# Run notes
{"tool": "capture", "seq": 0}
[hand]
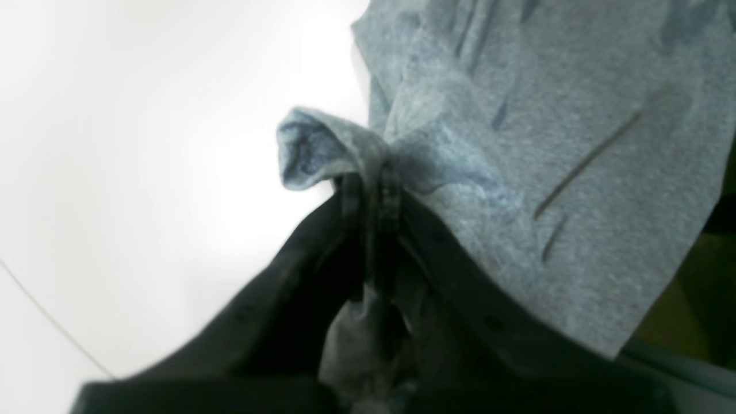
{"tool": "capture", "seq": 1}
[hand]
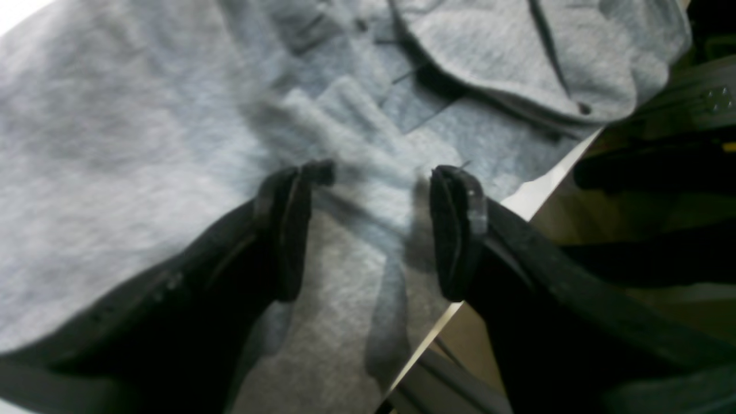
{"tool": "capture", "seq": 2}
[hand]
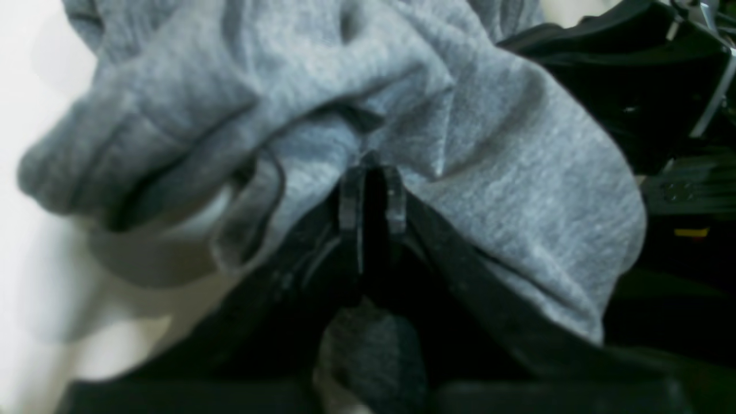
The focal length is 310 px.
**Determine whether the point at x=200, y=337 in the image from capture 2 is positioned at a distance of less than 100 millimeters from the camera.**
yes

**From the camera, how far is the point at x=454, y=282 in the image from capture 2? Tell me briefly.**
Close to 66 millimeters.

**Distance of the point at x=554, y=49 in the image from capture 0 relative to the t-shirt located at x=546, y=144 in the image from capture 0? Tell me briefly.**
64 millimeters or so.

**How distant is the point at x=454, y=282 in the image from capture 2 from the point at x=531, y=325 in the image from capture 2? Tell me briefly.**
About 16 millimeters apart.

